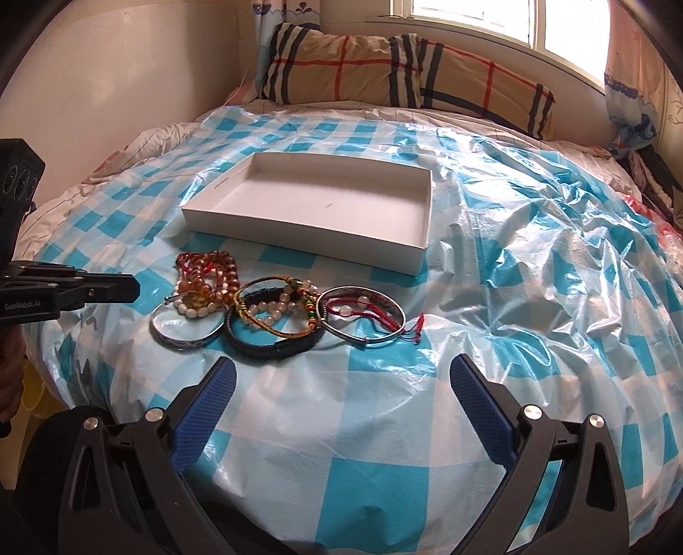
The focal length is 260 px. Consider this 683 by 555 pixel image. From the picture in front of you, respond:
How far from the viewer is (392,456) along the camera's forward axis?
0.114m

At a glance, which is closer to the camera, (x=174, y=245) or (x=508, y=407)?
(x=508, y=407)

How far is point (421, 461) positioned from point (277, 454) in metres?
0.077

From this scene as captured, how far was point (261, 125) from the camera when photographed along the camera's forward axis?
0.663 meters

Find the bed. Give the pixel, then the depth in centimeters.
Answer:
[384, 448], 11.7 centimeters

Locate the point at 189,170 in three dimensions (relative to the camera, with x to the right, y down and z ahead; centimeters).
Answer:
(-30.2, -22.9, 41.7)

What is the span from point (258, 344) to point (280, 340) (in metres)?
0.017

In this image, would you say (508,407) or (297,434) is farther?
(297,434)

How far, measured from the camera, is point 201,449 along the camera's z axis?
2.73 inches

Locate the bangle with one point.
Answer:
(188,343)

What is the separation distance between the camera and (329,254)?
25.7 cm

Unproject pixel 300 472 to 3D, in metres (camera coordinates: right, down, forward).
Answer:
(-0.021, 0.093, 0.106)

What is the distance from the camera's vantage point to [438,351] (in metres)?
0.172

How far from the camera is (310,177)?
37.5cm

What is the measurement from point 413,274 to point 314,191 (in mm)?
192

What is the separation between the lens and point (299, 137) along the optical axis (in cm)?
57.7

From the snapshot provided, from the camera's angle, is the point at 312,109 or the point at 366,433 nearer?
the point at 366,433

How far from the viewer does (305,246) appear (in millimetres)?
260

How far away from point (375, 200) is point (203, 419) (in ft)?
1.040
